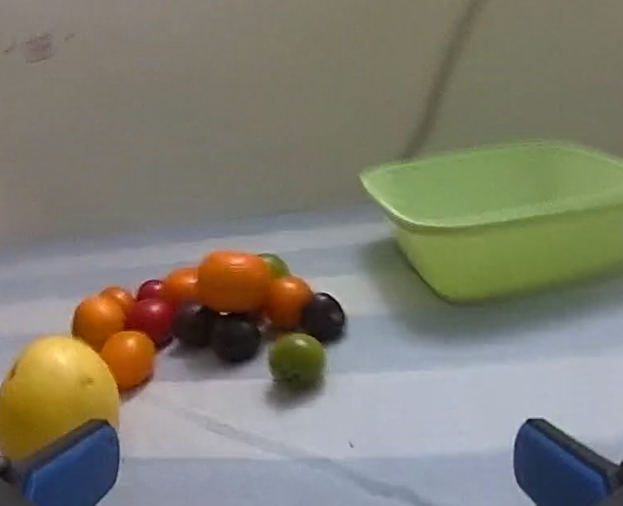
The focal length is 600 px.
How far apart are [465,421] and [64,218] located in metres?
0.522

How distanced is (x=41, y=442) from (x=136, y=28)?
435mm

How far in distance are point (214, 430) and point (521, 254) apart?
0.571 feet

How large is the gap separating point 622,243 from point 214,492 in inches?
9.77

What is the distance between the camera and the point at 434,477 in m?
0.207

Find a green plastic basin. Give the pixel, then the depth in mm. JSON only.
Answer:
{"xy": [524, 219], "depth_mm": 285}

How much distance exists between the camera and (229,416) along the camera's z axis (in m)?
0.264

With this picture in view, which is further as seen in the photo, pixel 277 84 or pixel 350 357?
pixel 277 84

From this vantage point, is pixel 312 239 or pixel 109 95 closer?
pixel 312 239

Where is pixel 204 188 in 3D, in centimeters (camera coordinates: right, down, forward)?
(-10.5, -6.4, 59.1)

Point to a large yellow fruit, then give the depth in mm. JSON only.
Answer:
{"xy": [54, 395], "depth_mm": 221}

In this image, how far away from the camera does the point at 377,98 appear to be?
0.535 metres

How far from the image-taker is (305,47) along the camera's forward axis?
1.725 ft

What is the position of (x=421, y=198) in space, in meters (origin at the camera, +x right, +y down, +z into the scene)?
(0.081, -0.041, 0.444)

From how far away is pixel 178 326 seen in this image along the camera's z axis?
32.3cm

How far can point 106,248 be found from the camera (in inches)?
21.76

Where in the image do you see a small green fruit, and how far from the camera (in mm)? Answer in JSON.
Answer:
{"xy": [296, 359], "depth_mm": 266}

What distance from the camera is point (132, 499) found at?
222mm

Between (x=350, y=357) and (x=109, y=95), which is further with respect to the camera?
(x=109, y=95)

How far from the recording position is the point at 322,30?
0.517 metres
